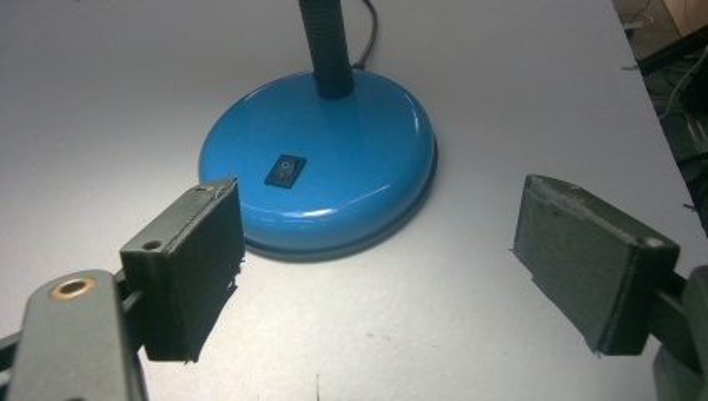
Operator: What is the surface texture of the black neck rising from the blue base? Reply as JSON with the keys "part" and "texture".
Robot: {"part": "black neck", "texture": "ribbed"}
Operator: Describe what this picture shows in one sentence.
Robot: A robot gripper's two open dark jaws are in front of a round blue lamp base with a black flexible neck, standing on a pale tabletop.
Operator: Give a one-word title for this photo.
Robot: Lamp
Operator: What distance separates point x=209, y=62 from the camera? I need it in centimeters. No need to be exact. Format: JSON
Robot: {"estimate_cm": 31}
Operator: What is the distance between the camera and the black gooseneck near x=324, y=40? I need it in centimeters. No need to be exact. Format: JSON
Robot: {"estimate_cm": 20}
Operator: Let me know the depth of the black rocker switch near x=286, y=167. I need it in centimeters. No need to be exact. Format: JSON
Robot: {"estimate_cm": 19}
